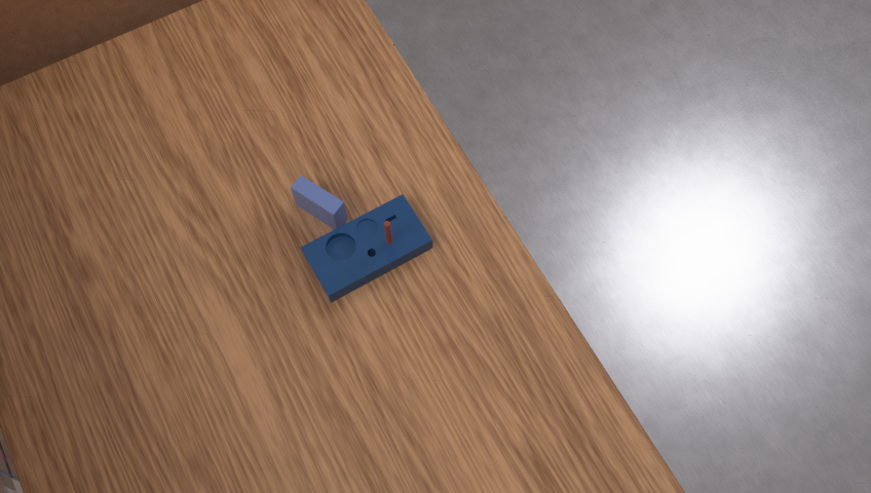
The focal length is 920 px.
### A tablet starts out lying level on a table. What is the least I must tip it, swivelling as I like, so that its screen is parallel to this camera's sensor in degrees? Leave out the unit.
25

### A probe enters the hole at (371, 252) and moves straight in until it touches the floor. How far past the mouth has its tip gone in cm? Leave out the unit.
1.3

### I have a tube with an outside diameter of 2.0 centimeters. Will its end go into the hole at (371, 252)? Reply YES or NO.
NO

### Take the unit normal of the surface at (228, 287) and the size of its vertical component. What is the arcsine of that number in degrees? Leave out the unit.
90

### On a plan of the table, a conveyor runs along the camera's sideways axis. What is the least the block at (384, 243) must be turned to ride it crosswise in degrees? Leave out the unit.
61

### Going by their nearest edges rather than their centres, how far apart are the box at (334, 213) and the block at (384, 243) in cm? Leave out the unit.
0.6

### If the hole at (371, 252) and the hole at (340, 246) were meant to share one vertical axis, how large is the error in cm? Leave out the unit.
4.0

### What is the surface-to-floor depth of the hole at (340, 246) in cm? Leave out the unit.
0.9

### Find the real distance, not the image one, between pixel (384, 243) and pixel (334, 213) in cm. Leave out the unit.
7.4

